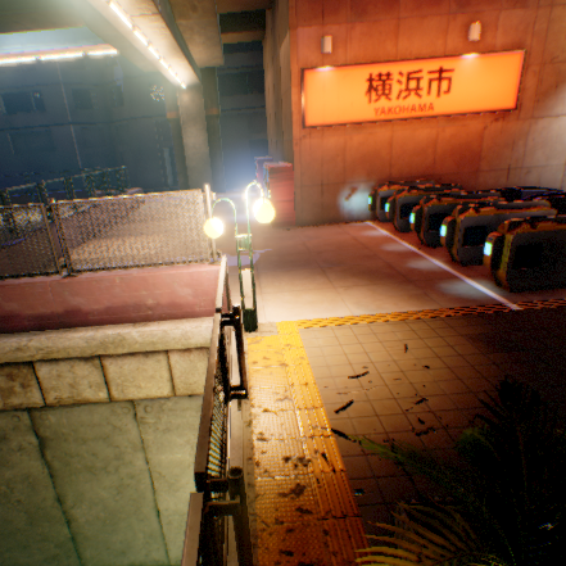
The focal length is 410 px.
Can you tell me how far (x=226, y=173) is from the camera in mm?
38132

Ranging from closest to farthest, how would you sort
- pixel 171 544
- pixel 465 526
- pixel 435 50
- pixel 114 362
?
pixel 465 526, pixel 114 362, pixel 171 544, pixel 435 50

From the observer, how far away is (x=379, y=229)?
13.7 m

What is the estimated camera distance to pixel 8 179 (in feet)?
118

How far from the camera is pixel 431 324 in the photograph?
6.61m

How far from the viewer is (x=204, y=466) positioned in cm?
216

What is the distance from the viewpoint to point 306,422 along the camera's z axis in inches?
169

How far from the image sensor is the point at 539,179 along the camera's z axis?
15.4 m

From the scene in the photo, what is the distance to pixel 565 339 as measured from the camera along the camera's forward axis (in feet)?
19.5

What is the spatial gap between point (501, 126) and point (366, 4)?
18.9 feet

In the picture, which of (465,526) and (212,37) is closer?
(465,526)

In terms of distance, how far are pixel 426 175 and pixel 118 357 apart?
1211 centimetres

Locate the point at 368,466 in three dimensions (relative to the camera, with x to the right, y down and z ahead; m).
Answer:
(0.78, 1.70, 3.68)

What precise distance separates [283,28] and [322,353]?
12869 millimetres

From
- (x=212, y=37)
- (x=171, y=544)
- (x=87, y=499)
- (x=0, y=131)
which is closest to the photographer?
(x=87, y=499)

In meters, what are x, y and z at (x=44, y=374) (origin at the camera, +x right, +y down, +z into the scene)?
(-4.30, 1.65, 6.90)

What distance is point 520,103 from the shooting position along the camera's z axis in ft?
47.8

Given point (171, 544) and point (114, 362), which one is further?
point (171, 544)

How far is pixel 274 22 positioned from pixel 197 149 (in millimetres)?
10542

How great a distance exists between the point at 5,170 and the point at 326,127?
1343 inches

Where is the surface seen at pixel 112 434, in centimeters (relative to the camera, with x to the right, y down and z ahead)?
(-333, 297, 747)

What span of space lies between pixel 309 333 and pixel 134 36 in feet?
40.2

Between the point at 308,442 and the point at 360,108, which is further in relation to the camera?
the point at 360,108
